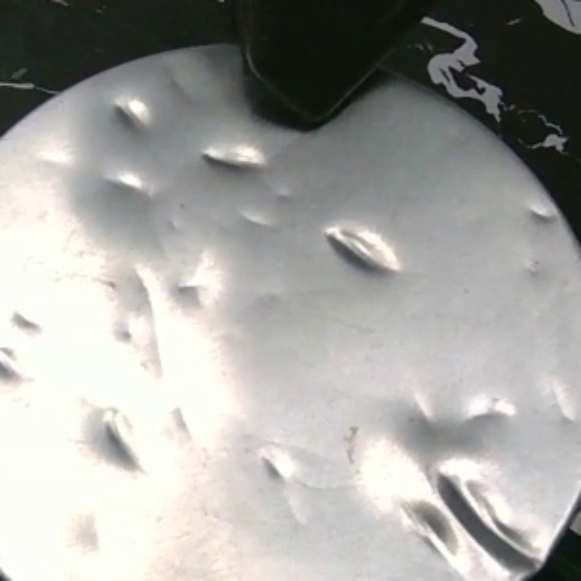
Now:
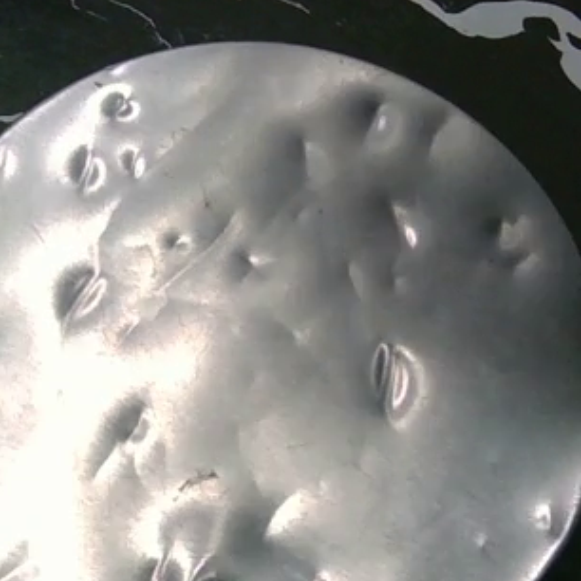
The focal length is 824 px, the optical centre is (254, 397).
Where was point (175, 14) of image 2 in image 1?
out of view
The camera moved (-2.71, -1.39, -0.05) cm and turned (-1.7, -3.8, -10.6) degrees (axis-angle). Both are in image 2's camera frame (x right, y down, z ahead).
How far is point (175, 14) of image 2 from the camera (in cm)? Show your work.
In image 1: out of view, so can't triangulate
Estimated depth ≈ 19.6 cm
